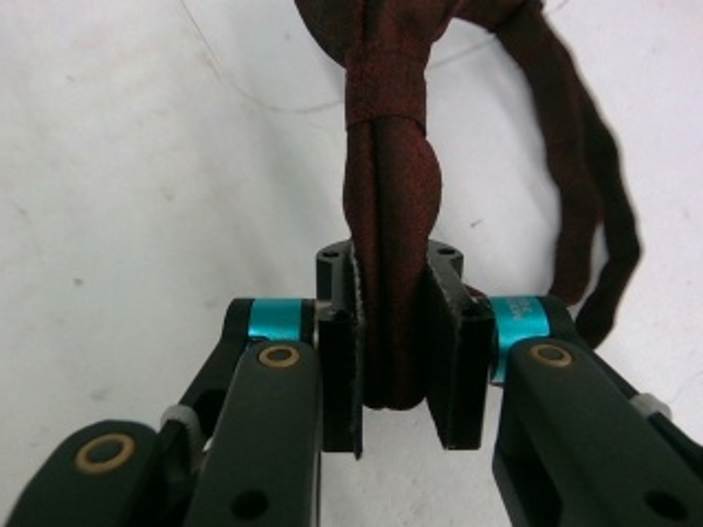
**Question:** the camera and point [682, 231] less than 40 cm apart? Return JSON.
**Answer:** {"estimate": true}

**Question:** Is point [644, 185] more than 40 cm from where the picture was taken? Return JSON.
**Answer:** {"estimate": false}

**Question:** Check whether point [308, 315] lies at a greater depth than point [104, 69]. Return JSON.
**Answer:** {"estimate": false}

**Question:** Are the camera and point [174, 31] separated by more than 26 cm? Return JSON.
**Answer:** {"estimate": false}

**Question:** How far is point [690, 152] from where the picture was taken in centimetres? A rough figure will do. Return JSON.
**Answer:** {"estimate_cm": 17}

